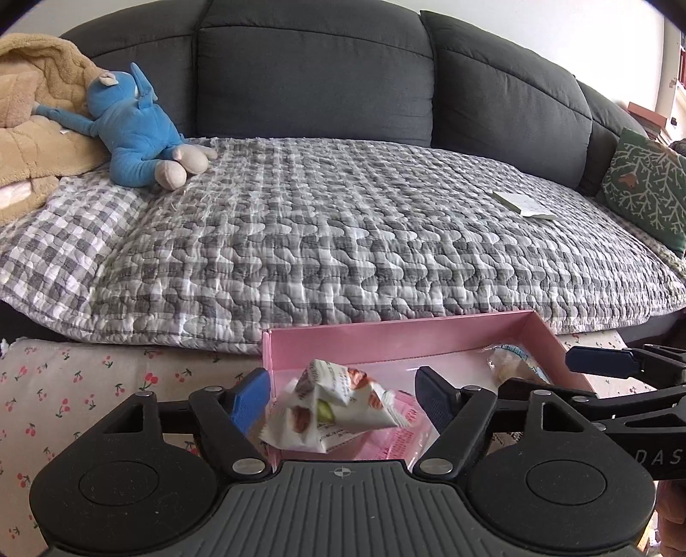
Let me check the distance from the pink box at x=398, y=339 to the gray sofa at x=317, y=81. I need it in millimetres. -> 599
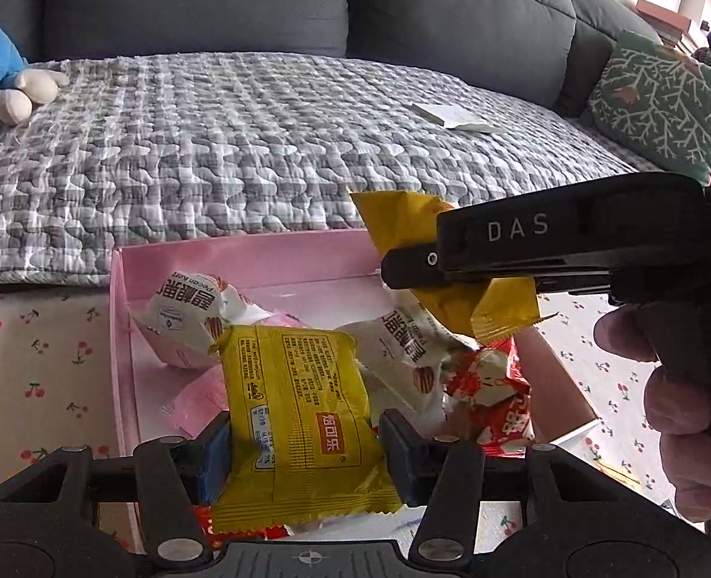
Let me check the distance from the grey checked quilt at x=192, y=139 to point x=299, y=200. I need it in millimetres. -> 114
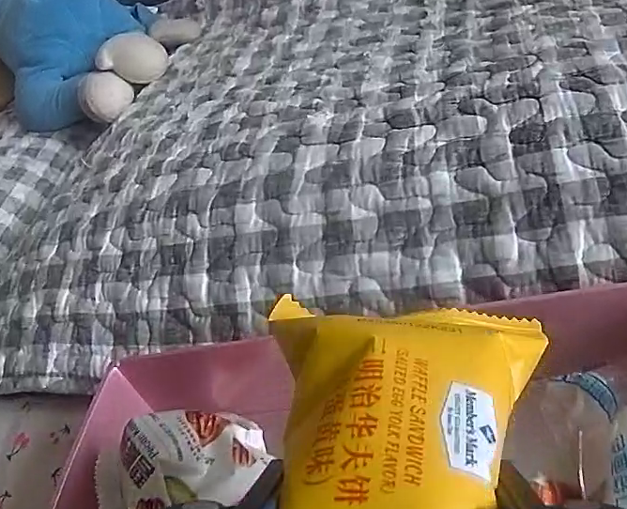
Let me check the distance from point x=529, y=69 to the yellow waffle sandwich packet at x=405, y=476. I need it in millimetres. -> 267
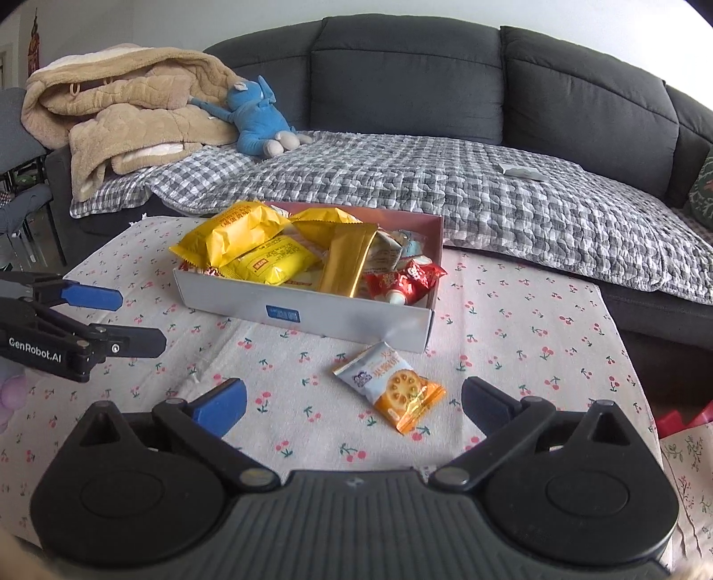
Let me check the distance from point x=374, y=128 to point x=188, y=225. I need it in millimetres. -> 586
